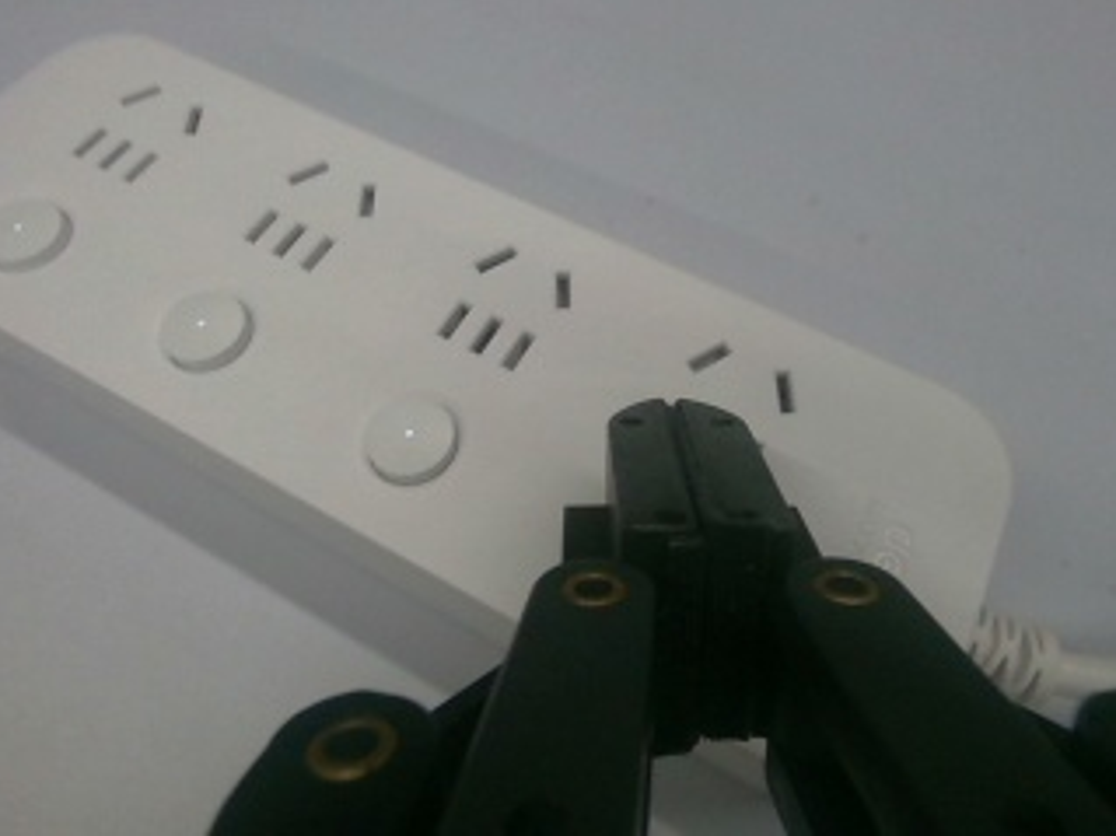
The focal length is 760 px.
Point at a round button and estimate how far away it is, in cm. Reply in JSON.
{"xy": [411, 442], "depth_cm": 12.1}
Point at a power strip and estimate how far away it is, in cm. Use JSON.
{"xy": [379, 341], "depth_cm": 13.1}
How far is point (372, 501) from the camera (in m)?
0.12
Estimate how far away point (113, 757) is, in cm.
13.1
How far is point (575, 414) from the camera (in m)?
0.12
